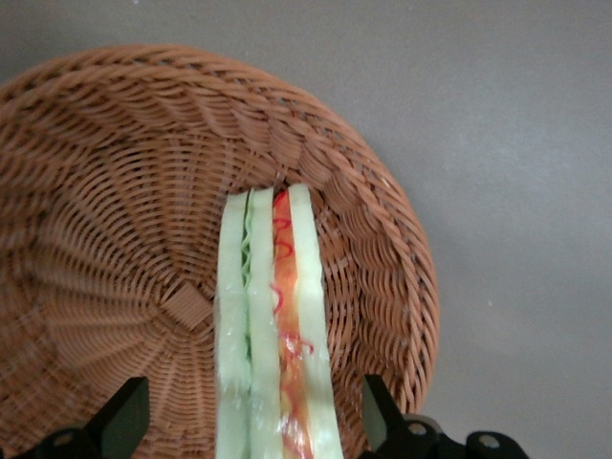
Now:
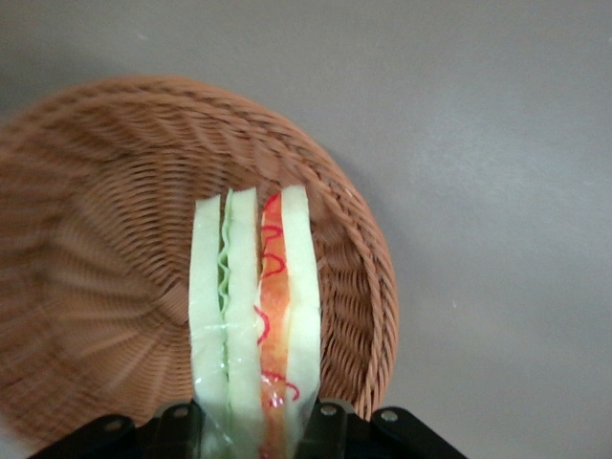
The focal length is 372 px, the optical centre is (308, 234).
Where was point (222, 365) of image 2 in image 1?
moved
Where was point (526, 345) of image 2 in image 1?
[566, 345]
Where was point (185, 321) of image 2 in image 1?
[194, 326]
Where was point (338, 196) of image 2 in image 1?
[373, 186]
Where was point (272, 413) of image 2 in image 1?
moved
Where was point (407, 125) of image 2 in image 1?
[444, 103]
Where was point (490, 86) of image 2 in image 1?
[540, 56]
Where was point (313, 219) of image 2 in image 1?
[338, 211]
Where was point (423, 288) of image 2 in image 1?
[455, 285]
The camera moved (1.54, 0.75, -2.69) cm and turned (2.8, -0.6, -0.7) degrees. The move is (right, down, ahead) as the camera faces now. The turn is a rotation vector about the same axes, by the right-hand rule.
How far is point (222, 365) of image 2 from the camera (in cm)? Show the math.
In image 1: it moved, so can't triangulate
Estimated depth: about 12.6 cm
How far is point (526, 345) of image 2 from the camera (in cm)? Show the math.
In image 1: (566, 345)
Lens distortion: small
Corrected for the turn = (566, 345) rotated by (-2.8, 0.6, 0.7) degrees = (575, 369)
Parallax in x = 575 - 526 = 49 px
Pixels from centre = 575 - 308 = 267 px
Depth = (focal length * move right - pixels from centre * move ahead) / parallax = (372 * 1.54 - 267 * (-2.69)) / 49 = (572.88 - (-718.23)) / 49 = 1291.11 / 49 = 26.3 cm
